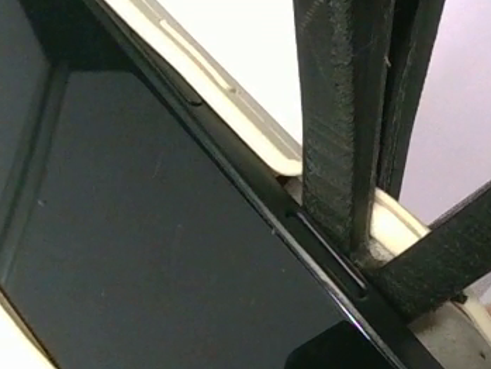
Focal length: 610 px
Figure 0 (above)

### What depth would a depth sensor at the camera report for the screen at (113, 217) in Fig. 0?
Roughly 121 millimeters.

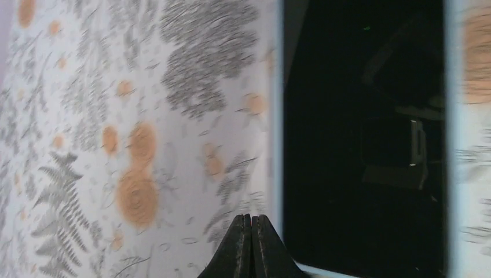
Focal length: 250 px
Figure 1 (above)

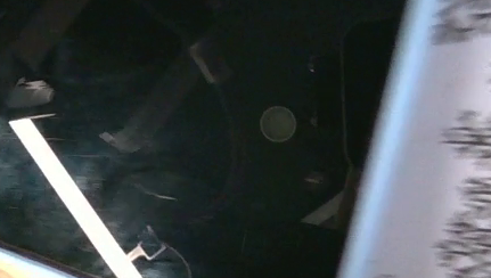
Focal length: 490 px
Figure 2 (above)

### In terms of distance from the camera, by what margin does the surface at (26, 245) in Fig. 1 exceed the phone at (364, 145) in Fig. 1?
Roughly 153 millimeters.

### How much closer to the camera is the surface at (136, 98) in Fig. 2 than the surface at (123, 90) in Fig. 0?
23 millimeters.

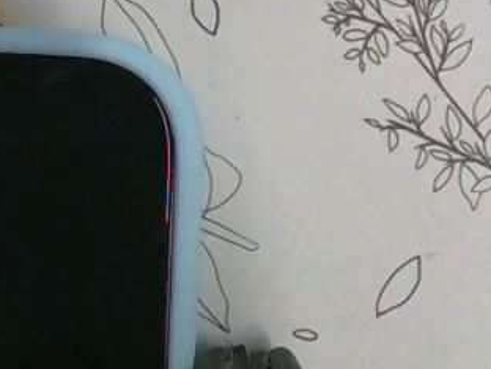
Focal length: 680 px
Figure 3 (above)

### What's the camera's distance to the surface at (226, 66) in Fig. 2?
Roughly 85 millimeters.

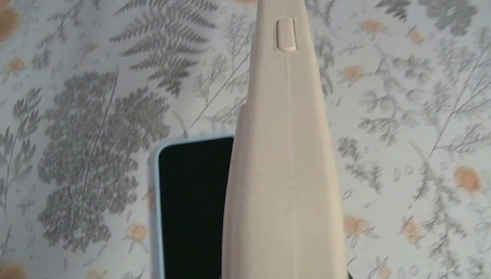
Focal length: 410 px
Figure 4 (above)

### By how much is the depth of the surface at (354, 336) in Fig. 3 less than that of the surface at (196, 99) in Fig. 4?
263 millimeters.

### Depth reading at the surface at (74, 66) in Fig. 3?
Roughly 82 millimeters.

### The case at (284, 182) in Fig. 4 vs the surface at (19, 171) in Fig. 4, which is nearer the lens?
The case at (284, 182) in Fig. 4.

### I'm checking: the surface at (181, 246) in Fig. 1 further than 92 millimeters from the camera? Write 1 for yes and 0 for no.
1

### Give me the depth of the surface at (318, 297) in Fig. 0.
Roughly 96 millimeters.

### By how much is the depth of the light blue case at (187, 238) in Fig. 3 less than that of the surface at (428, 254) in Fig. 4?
217 millimeters.

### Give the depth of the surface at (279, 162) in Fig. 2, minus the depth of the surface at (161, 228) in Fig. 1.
-97 millimeters.

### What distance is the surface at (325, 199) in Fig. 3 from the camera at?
Roughly 96 millimeters.

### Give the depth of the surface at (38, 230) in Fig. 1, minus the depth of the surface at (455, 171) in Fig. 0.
-178 millimeters.

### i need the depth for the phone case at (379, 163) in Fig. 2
Roughly 81 millimeters.

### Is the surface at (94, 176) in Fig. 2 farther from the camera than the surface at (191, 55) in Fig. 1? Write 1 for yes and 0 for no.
0

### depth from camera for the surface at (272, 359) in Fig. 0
Roughly 105 millimeters.

